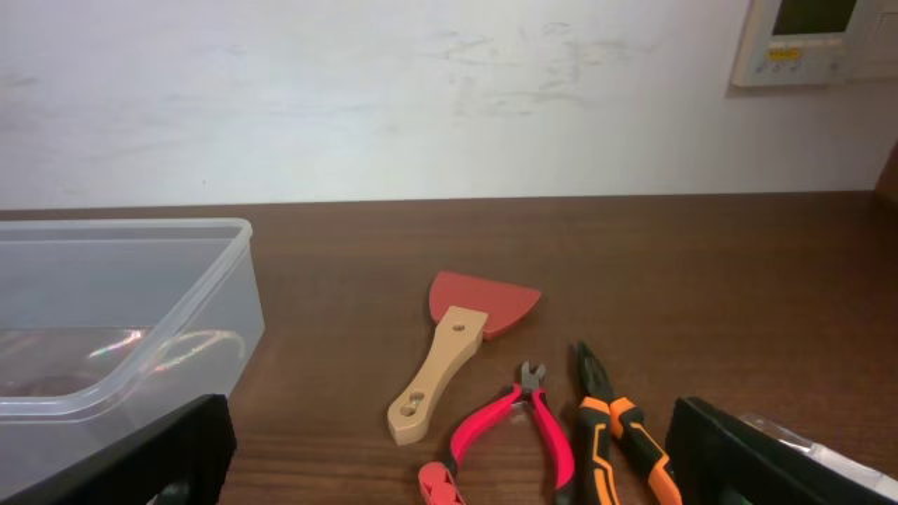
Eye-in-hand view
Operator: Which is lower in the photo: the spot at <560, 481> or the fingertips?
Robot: The spot at <560, 481>.
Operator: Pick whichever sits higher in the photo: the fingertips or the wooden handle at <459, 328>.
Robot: The wooden handle at <459, 328>.
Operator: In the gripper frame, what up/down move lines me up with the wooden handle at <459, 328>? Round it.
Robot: 5 inches down.
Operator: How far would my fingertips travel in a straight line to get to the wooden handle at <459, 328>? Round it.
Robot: About 11 inches.
